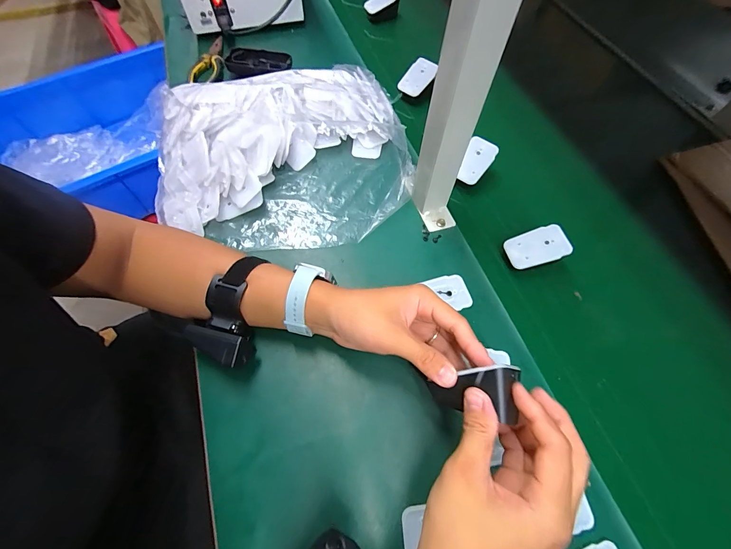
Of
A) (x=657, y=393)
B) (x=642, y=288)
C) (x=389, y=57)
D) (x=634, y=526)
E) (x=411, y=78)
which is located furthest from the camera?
(x=389, y=57)

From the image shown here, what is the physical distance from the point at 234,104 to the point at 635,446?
633 millimetres

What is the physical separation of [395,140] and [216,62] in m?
0.370

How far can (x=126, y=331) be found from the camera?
19.63 inches

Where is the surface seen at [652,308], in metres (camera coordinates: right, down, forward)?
(0.339, 0.040, 0.390)

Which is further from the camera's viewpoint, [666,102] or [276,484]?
[666,102]

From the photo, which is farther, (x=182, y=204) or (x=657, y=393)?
(x=182, y=204)

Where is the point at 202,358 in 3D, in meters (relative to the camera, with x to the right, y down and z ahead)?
(-0.174, 0.090, 0.354)

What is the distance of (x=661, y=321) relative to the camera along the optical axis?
38.3 cm

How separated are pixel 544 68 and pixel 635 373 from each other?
66.8cm

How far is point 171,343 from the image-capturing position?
1.670 ft

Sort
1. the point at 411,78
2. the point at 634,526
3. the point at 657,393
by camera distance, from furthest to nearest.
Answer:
the point at 411,78 → the point at 657,393 → the point at 634,526

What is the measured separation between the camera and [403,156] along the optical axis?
499 mm

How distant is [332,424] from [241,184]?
0.316m

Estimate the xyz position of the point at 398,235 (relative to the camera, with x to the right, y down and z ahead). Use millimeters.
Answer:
(44, -51, 437)

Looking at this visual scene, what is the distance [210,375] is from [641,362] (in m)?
0.467

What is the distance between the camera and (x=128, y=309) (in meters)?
0.584

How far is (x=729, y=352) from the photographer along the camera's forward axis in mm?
366

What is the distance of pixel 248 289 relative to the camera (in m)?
0.324

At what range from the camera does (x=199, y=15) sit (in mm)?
619

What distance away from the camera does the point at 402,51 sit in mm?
756

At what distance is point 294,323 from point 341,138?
1.018 ft

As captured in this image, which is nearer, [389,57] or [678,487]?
[678,487]
